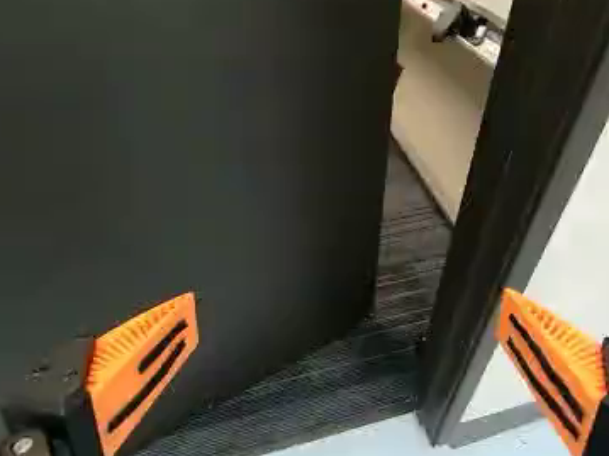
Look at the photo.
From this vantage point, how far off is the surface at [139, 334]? ~0.154 m
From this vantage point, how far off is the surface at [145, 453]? ~0.943 m
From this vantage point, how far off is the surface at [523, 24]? ~0.371 m
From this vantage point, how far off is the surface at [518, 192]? ~0.439 m
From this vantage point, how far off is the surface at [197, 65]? ~0.506 m
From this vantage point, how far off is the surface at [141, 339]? ~0.152 m
